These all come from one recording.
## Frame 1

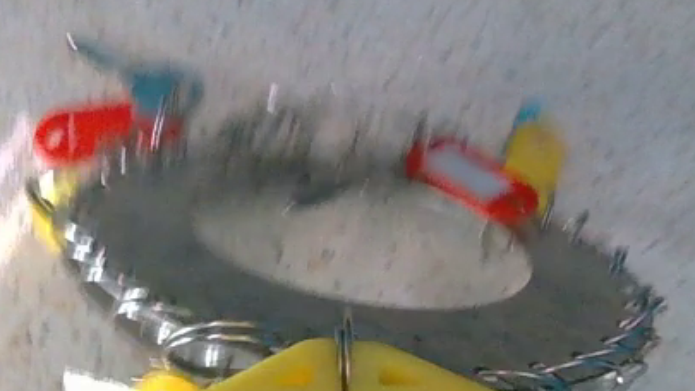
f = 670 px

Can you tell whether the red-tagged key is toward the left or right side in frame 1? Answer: Right
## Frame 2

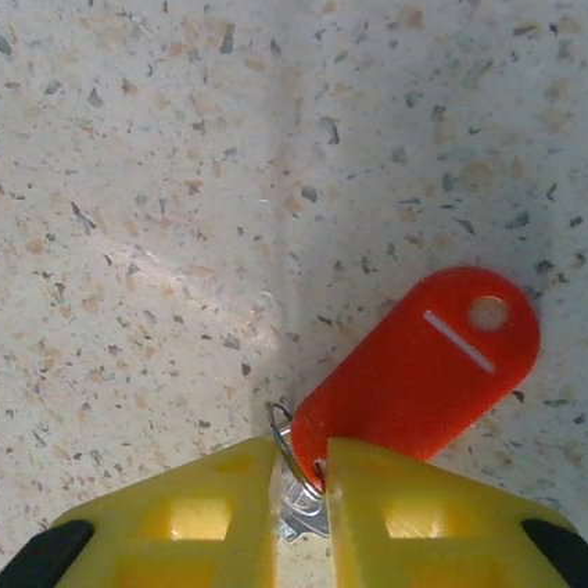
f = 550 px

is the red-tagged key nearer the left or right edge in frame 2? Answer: Right
